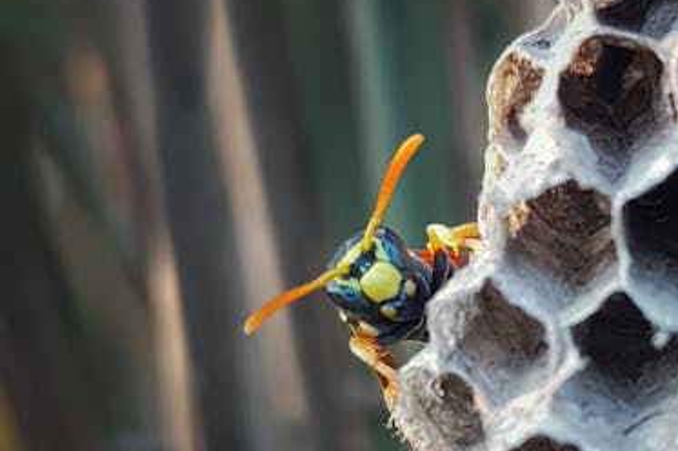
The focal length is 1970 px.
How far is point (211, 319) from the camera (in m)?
0.122
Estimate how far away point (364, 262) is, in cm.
9.3
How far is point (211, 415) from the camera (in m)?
0.125
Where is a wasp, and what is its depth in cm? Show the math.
Position in the image: (384, 280)
Edge pixels: (351, 350), (420, 135)
Span in the image = sqrt((420 - 351)**2 + (350 - 135)**2) = 226 px
True span ~ 1.1 cm
Depth = focal length * true span / span in the image = 1970 * 1.1 / 226 = 9.6 cm
